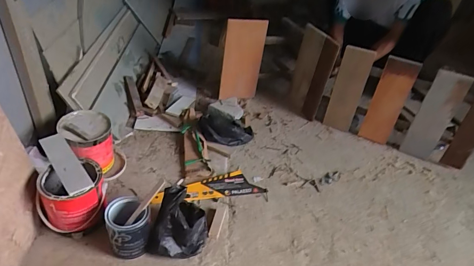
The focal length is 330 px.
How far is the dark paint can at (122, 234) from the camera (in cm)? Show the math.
Endpoints: (127, 196), (127, 259)
Actual size ~ 16.3 cm
Size in pixels = 259 - 196 = 63 px
Distance = focal length * actual size / size in pixels = 330 * 16.3 / 63 = 85.4 cm
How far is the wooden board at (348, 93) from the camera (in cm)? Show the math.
Endpoints: (362, 48), (334, 128)
Actual size ~ 35.0 cm
Size in pixels = sqrt((362 - 334)**2 + (128 - 48)**2) = 85 px
Distance = focal length * actual size / size in pixels = 330 * 35.0 / 85 = 135.9 cm
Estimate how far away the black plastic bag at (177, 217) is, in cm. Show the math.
Endpoints: (177, 184), (177, 258)
Actual size ~ 19.7 cm
Size in pixels = 258 - 184 = 74 px
Distance = focal length * actual size / size in pixels = 330 * 19.7 / 74 = 87.9 cm
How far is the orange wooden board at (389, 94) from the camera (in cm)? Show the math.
Endpoints: (406, 59), (371, 140)
Actual size ~ 35.0 cm
Size in pixels = sqrt((406 - 371)**2 + (140 - 59)**2) = 88 px
Distance = focal length * actual size / size in pixels = 330 * 35.0 / 88 = 131.2 cm
